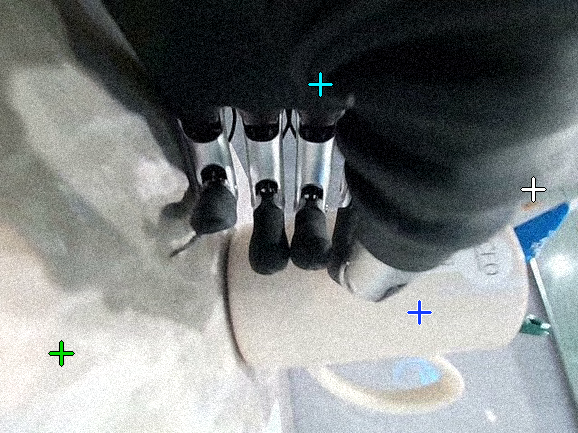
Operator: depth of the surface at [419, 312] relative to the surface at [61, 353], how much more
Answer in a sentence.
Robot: It's 0.080 meters farther away.
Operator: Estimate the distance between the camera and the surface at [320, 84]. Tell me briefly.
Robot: Depth: 0.067 meters.
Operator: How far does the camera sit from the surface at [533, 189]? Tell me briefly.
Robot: 0.060 meters from the camera.
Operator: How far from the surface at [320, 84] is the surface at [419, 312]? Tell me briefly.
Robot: About 0.121 meters apart.
